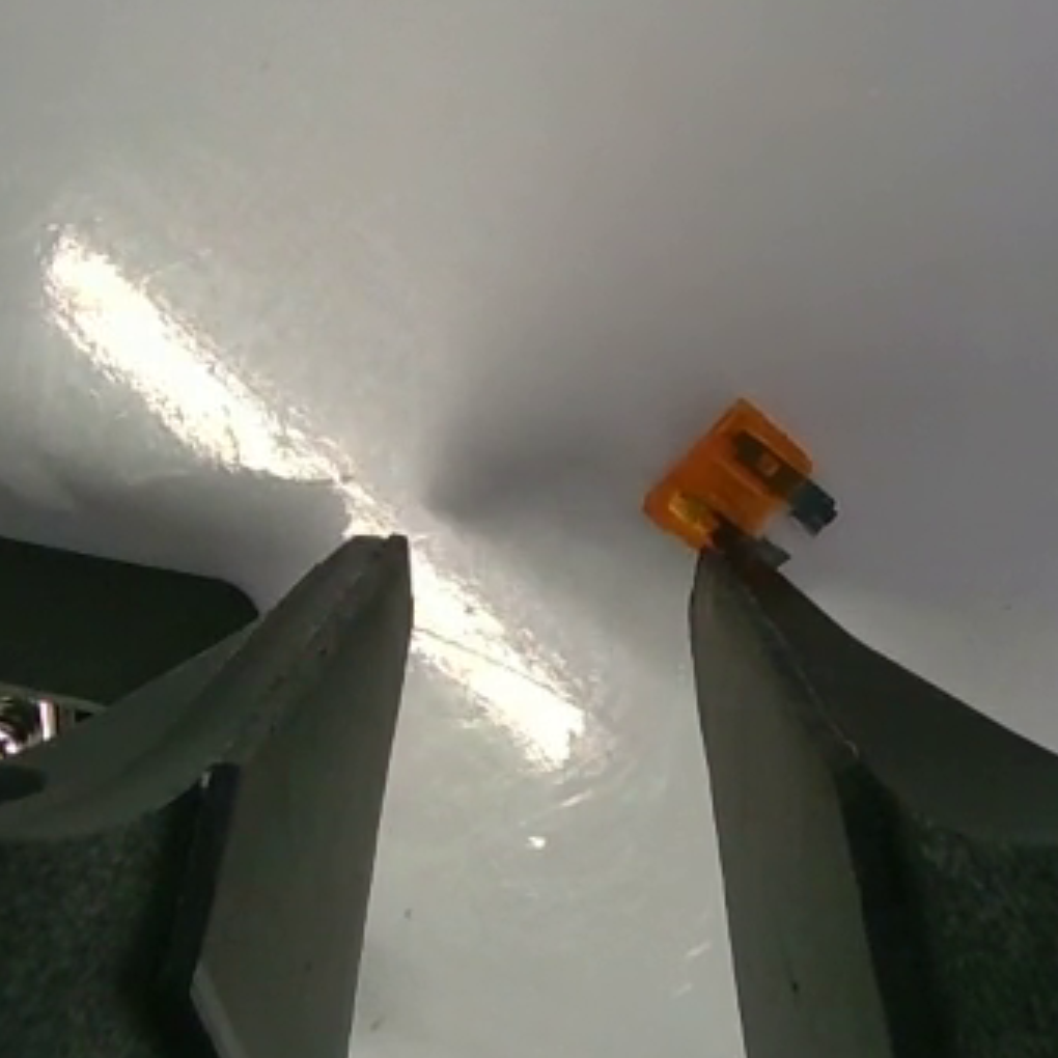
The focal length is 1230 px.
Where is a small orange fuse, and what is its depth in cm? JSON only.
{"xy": [745, 474], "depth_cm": 14.7}
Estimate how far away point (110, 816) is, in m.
0.066
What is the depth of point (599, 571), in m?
0.158
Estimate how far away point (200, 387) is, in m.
0.160
